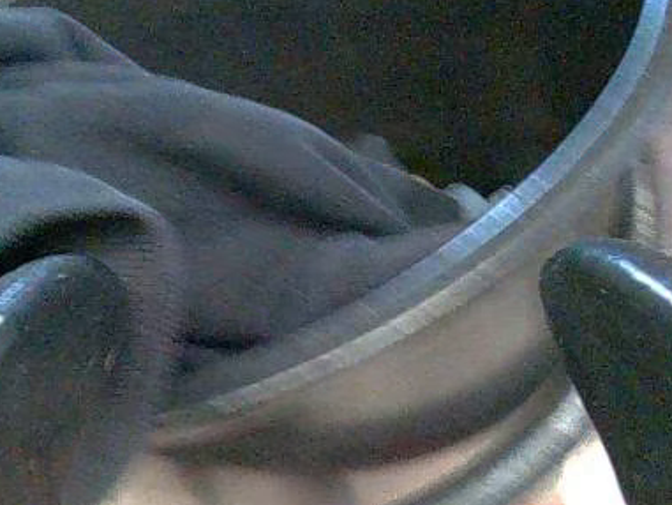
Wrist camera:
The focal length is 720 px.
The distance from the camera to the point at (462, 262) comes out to 0.144 m.
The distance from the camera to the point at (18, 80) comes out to 0.176 m.
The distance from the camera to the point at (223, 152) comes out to 0.183 m.
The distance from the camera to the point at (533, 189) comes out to 0.152 m.
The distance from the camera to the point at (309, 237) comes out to 0.194 m.
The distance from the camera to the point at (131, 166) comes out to 0.170 m.
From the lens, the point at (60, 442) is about 0.078 m away.
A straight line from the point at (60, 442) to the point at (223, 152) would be 0.115 m long.
